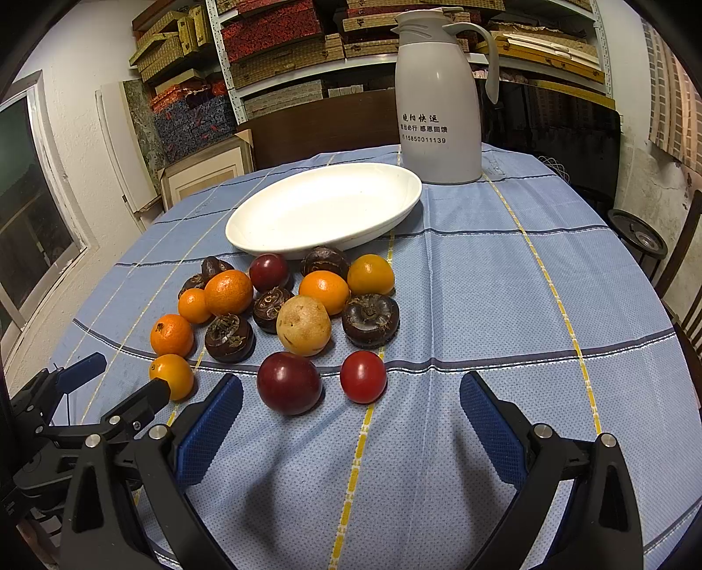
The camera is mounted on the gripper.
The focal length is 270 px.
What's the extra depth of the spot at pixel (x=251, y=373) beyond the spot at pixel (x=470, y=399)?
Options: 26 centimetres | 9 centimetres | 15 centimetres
9 centimetres
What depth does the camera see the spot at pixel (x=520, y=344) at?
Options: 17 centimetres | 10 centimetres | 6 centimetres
17 centimetres
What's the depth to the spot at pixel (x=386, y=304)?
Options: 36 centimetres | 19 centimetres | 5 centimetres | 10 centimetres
19 centimetres
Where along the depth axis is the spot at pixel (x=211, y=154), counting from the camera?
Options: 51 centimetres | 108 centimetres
108 centimetres
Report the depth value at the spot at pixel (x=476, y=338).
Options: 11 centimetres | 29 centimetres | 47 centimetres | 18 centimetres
18 centimetres
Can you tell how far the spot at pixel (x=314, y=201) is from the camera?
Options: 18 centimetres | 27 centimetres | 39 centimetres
39 centimetres
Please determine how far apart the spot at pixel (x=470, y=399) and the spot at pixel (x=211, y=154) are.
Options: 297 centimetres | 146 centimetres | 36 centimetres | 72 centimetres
146 centimetres
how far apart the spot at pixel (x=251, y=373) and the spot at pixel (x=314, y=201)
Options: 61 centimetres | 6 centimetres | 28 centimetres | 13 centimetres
28 centimetres
